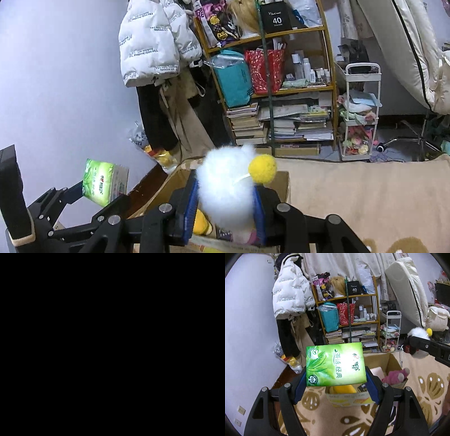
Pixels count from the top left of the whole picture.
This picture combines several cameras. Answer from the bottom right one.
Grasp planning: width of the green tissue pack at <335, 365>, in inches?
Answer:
1.9 in
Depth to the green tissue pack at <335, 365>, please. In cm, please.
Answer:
9.5 cm
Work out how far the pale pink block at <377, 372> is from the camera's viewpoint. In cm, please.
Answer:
29.3 cm
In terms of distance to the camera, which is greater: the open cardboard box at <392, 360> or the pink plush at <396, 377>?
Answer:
The open cardboard box
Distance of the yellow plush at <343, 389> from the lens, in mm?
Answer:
249 mm
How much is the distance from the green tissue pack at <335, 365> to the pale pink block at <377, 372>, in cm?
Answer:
26.7 cm
